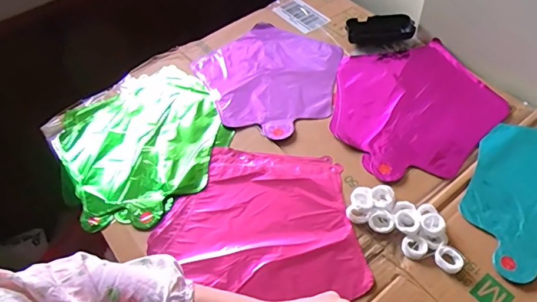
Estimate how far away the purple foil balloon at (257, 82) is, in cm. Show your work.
Edges: (190, 67), (338, 67)
True size ≈ 23.4 cm
Size in pixels = 338 − 190 = 148 px
Focal length ≈ 410 px
Distance from the camera = focal length × true size / size in pixels = 410 × 23.4 / 148 = 64.8 cm
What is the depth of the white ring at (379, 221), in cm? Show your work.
Edges: (367, 222), (394, 222)
True size ≈ 3.1 cm
Size in pixels = 394 − 367 = 27 px
Distance from the camera = focal length × true size / size in pixels = 410 × 3.1 / 27 = 47.1 cm
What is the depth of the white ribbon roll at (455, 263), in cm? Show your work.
Edges: (436, 249), (461, 269)
True size ≈ 3.5 cm
Size in pixels = √((461 − 436)² + (269 − 249)²) = 32 px
Distance from the camera = focal length × true size / size in pixels = 410 × 3.5 / 32 = 44.8 cm
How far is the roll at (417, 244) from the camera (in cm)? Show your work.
Edges: (401, 247), (428, 247)
True size ≈ 3.0 cm
Size in pixels = 428 − 401 = 27 px
Distance from the camera = focal length × true size / size in pixels = 410 × 3.0 / 27 = 45.6 cm
